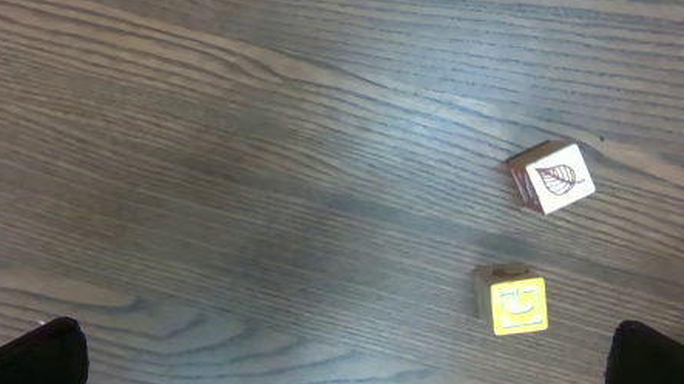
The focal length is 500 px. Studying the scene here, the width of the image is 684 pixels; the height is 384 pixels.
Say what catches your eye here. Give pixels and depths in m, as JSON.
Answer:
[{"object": "white leaf block", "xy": [553, 178], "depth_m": 0.267}, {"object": "yellow block", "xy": [518, 304], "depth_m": 0.273}]

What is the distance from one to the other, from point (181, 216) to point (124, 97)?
76mm

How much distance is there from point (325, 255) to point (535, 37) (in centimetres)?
17.8

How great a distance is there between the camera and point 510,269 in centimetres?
30.5

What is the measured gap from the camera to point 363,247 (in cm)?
30.1

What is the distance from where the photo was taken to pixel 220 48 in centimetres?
28.5

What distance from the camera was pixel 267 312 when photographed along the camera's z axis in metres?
0.305

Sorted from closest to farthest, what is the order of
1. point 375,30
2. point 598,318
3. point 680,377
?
point 680,377 < point 375,30 < point 598,318

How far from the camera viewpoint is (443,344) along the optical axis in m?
0.310

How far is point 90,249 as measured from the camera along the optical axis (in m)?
0.298

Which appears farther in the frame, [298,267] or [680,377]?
[298,267]

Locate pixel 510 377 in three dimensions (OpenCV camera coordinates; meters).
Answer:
(0.104, 0.114, 0.314)

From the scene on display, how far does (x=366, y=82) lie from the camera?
0.290 meters

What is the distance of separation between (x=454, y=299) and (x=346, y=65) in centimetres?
15.5

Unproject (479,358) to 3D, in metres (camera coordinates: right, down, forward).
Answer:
(0.084, 0.102, 0.312)

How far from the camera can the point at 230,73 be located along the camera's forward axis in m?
0.287

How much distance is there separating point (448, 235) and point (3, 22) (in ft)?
0.940

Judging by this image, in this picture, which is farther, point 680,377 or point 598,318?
point 598,318
